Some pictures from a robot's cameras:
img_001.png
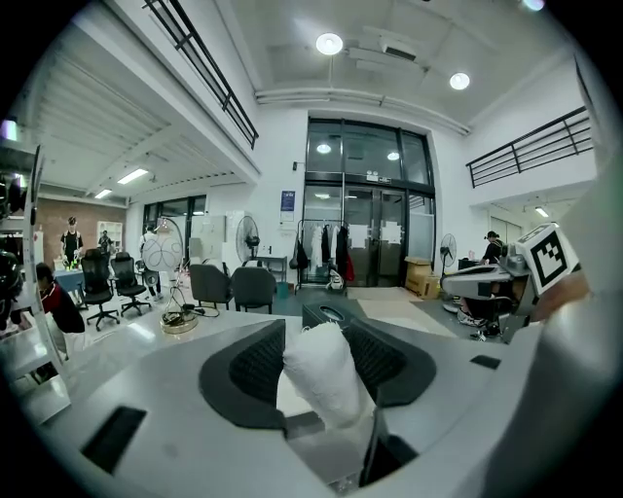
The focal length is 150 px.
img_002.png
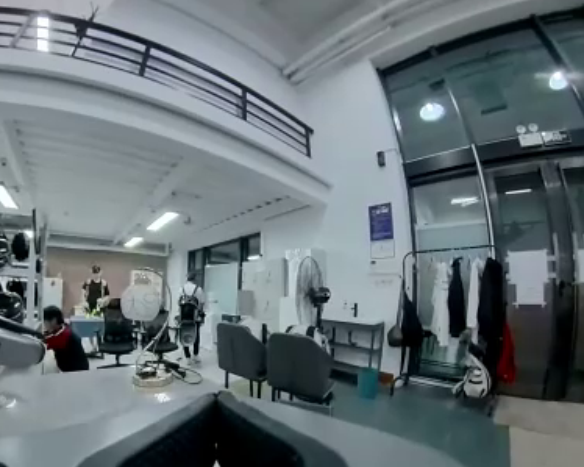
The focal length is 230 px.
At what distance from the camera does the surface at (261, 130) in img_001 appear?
2.93 meters
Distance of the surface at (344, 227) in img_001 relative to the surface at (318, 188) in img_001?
1.21 meters
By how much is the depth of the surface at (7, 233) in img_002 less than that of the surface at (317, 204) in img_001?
2.19 meters
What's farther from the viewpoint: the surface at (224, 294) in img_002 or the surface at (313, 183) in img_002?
The surface at (224, 294) in img_002
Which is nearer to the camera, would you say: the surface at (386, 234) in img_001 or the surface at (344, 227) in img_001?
The surface at (344, 227) in img_001
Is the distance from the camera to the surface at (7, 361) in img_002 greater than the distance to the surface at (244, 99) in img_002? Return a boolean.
False
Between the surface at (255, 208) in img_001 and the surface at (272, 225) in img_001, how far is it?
0.54 meters
